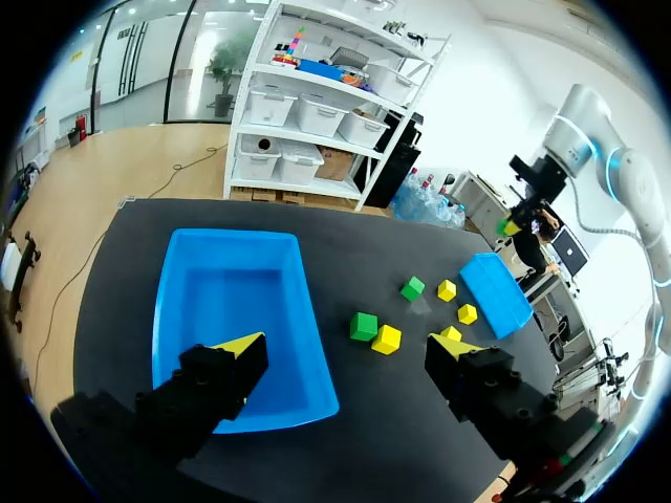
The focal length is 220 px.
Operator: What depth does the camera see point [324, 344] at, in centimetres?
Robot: About 27.9cm.
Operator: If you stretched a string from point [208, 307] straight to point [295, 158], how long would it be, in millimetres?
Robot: I get 1339mm.
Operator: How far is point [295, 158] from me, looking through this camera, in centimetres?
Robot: Close to 135.7cm.
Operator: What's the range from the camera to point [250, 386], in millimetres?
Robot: It's roughly 77mm from the lens.
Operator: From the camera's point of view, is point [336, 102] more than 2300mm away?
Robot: No.
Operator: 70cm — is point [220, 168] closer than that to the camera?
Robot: No.
